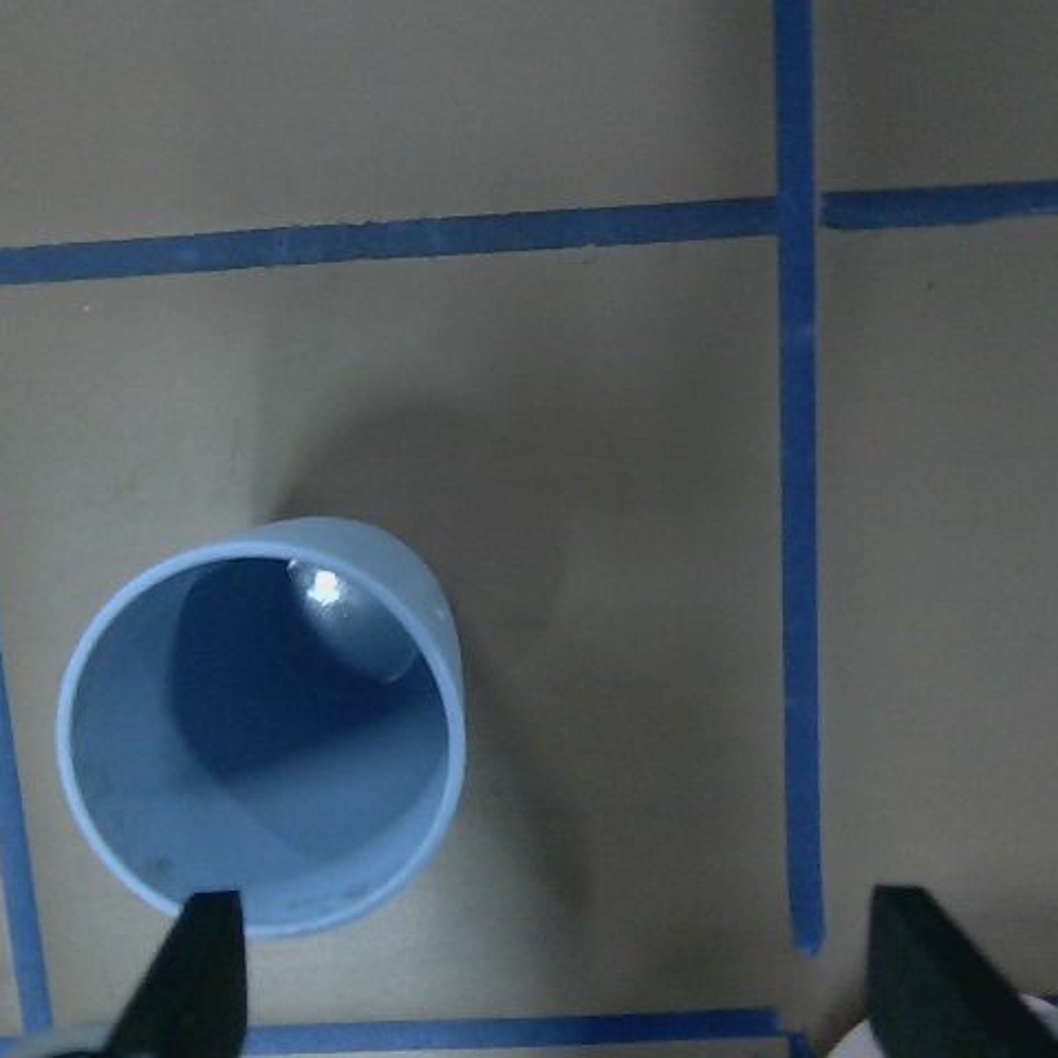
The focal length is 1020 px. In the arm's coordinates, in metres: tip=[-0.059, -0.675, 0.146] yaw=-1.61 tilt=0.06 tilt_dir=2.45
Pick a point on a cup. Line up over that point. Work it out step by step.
Cup: at (263, 728)
Spot straight below the gripper: (541, 660)
Gap right in the picture ≈ -0.074 m
Gap up in the picture ≈ -0.009 m
Picture right, in the arm's axes = (cos(yaw), sin(yaw)) = (cos(-1.61), sin(-1.61)) = (-0.039, -0.999)
Picture up, in the arm's axes = (-sin(yaw), cos(yaw)) = (0.999, -0.039)
Move = gap right × picture right + gap up × picture up = -0.074 × (-0.039, -0.999) + (-0.009) × (0.999, -0.039) = (-0.006, 0.074) m
Target = tip + move = (-0.059, -0.675) + (-0.006, 0.074) = (-0.065, -0.601) m
Length of the move = √((-0.006)² + 0.074²) = 0.074 m
Already lined up (within 0.02 m)? 0.074 ≥ 0.02, so no
